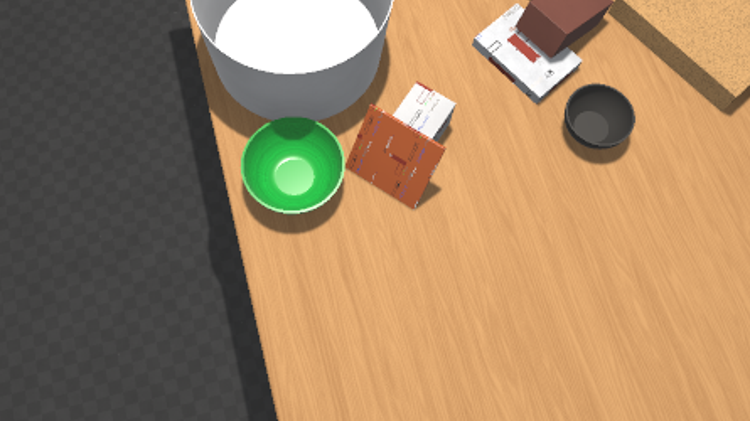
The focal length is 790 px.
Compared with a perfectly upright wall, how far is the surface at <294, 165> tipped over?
89 deg
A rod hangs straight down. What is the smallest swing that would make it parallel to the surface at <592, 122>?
89 deg
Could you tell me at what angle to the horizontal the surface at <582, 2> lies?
16 deg
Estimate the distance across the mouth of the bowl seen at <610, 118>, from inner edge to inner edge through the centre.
8 cm
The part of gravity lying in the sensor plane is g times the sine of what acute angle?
19 deg
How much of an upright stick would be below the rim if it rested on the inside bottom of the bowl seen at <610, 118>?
4 cm
